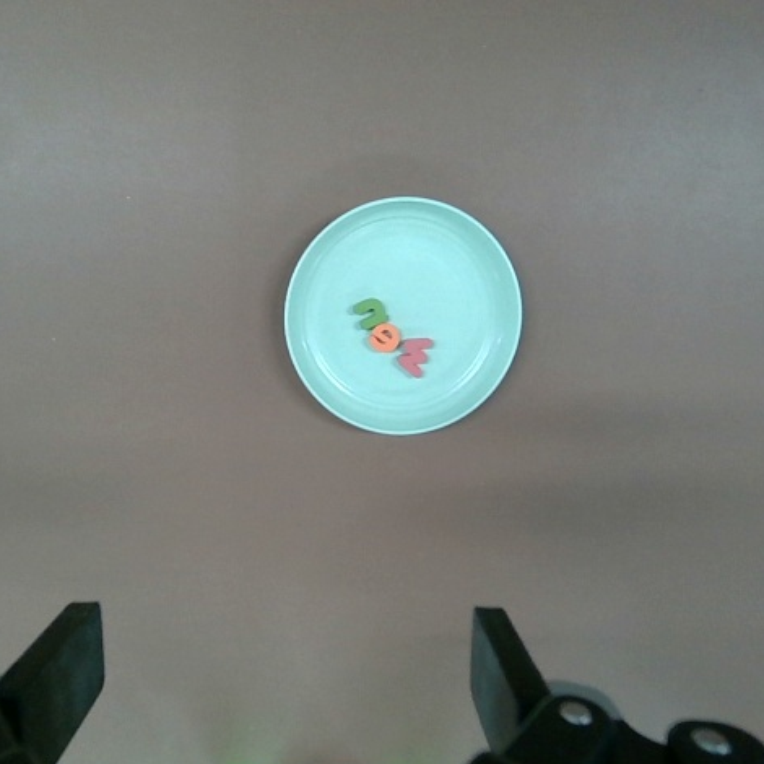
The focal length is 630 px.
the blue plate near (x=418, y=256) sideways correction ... right: 3.4 in
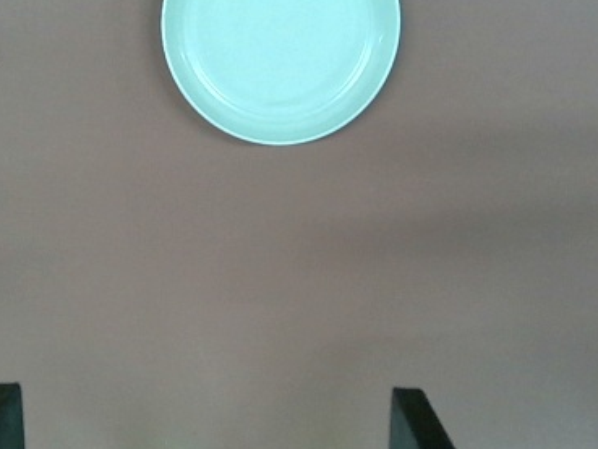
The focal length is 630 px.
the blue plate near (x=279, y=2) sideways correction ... right: 1.4 in
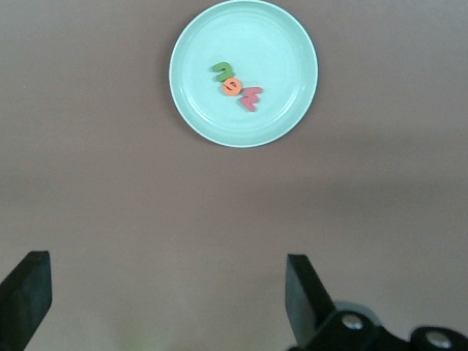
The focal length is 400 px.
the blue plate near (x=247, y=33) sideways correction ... right: 3.2 in
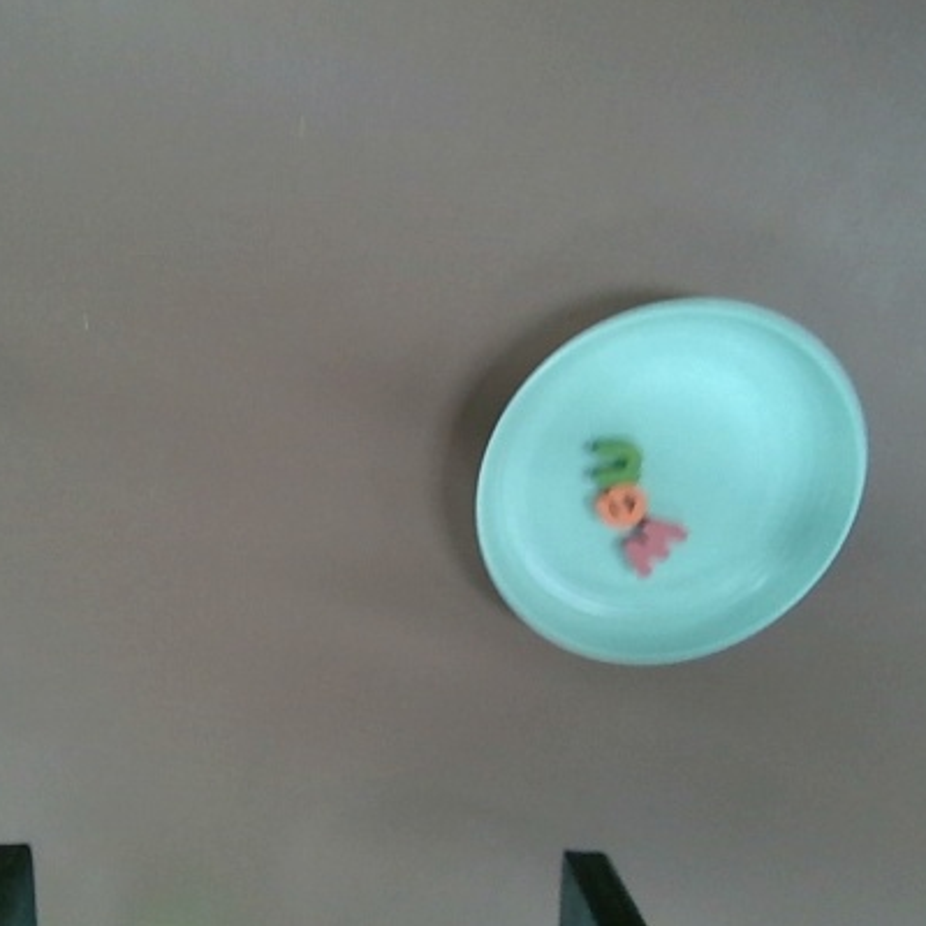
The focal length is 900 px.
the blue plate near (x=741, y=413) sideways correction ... right: 8.2 in
